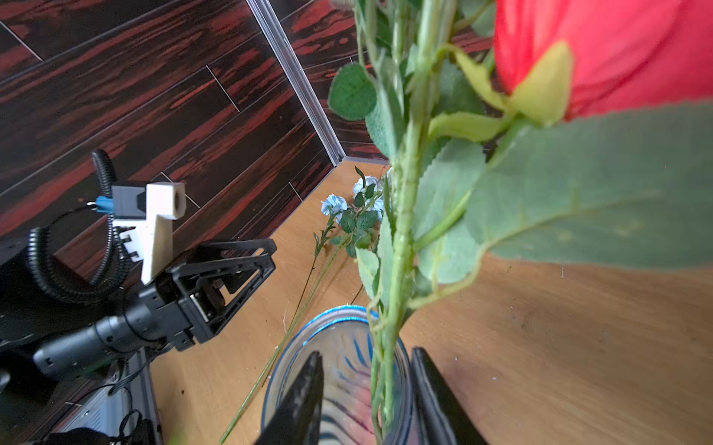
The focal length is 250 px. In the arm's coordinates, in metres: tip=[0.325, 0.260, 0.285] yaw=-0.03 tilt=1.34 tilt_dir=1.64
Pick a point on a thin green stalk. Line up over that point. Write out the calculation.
Thin green stalk: pixel (241, 410)
Going straight down, the gripper lands: below the picture
Error right in the picture ≈ -0.330 m
Error up in the picture ≈ 0.076 m
Picture right, in the arm's axes = (cos(yaw), sin(yaw)) = (cos(-0.03), sin(-0.03)) = (1.000, -0.030)
Picture up, in the arm's axes = (-sin(yaw), cos(yaw)) = (0.030, 1.000)
Move = error right × picture right + error up × picture up = -0.330 × (1.000, -0.030) + 0.076 × (0.030, 1.000) = (-0.328, 0.086) m
New position = tip + move = (0.325, 0.260) + (-0.328, 0.086) = (-0.003, 0.346) m
Length of the move = √((-0.328)² + 0.086²) = 0.339 m
Lined up already (within 0.02 m)? 0.339 ≥ 0.02, so no
